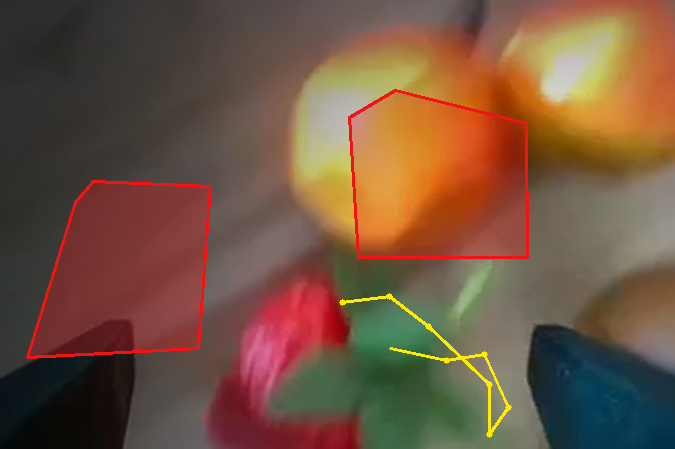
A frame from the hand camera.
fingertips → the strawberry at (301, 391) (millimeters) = 17
